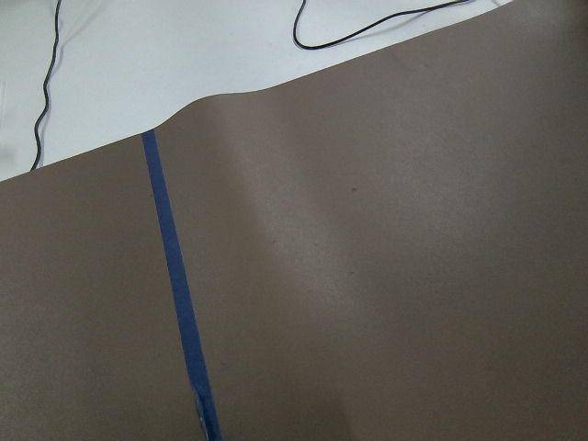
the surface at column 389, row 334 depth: 22.3 centimeters
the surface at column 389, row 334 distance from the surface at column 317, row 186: 10.6 centimeters
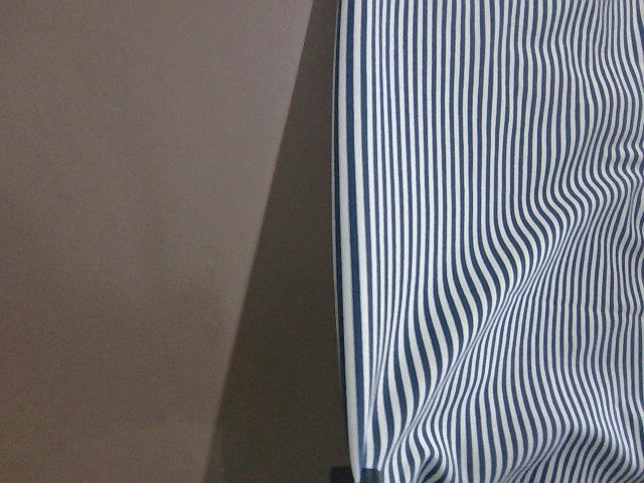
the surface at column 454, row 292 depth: 21.2 centimeters
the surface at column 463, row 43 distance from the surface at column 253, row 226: 13.6 centimeters
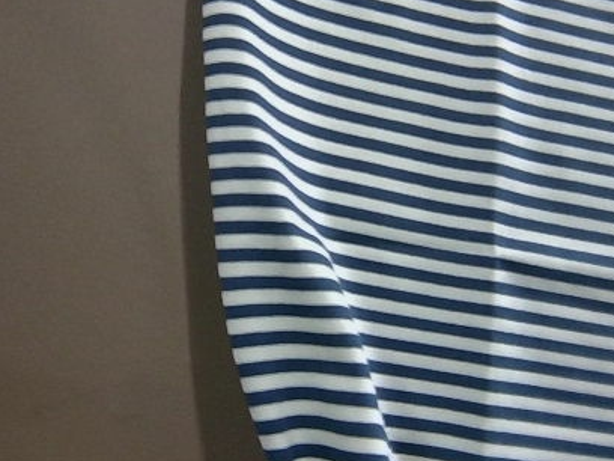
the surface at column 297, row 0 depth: 18.3 centimeters
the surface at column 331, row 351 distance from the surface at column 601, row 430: 8.1 centimeters
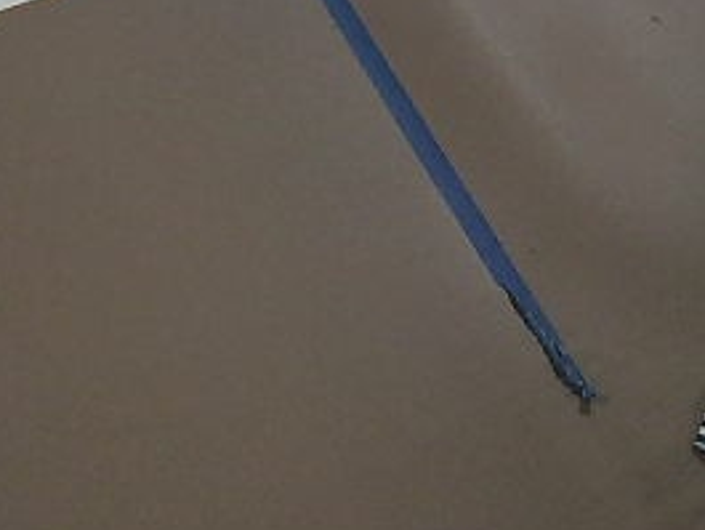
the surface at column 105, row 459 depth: 42.9 centimeters
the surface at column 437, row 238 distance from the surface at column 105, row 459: 14.7 centimeters
